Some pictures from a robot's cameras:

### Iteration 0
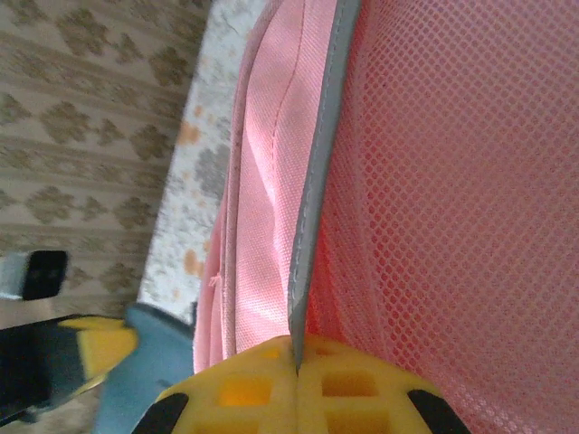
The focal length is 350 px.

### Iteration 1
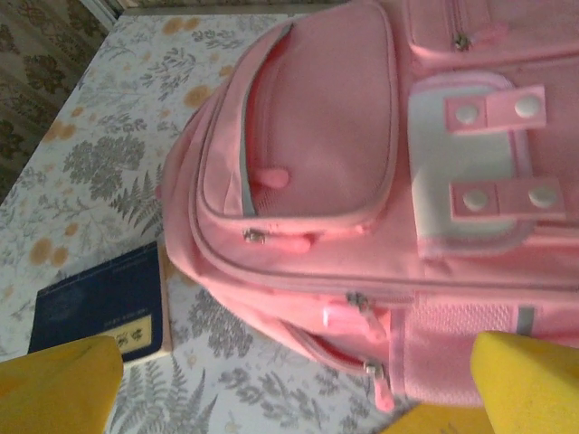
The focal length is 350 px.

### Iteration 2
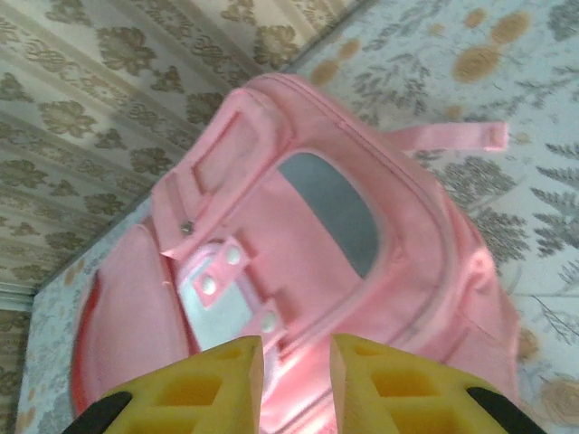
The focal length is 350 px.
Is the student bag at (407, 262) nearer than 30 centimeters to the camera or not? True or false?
true
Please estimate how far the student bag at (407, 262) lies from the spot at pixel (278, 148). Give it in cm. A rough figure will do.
13 centimeters
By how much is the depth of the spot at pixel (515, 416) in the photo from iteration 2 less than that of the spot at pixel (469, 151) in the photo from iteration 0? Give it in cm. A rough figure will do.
5 centimeters
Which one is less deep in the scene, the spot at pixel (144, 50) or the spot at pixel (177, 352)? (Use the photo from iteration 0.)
the spot at pixel (177, 352)
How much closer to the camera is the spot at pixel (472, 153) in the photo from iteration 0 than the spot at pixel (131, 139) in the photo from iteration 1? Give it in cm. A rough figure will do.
40 centimeters
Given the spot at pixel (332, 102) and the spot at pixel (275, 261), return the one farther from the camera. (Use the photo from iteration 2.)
the spot at pixel (332, 102)
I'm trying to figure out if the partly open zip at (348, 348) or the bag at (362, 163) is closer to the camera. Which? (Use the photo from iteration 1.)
the bag
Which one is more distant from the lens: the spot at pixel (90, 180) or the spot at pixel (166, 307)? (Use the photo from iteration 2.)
the spot at pixel (90, 180)
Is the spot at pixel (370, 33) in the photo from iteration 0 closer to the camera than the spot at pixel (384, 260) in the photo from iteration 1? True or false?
true
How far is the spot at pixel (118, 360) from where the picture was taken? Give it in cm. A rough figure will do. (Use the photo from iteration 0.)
26 centimeters
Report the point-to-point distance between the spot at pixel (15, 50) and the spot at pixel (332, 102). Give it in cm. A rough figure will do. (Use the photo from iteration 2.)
40 centimeters
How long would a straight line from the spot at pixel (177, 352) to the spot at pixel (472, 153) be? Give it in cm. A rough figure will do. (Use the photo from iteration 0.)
23 centimeters
